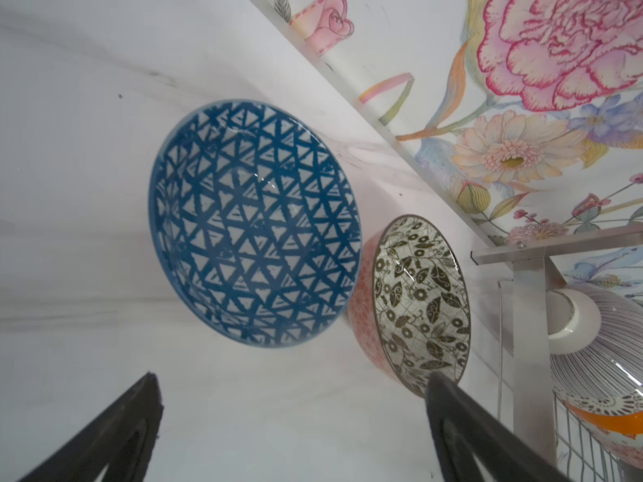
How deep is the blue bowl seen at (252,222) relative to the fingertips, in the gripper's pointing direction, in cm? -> About 10.3 centimeters.
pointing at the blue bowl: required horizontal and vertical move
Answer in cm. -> 2.6 centimeters left, then 1.4 centimeters up.
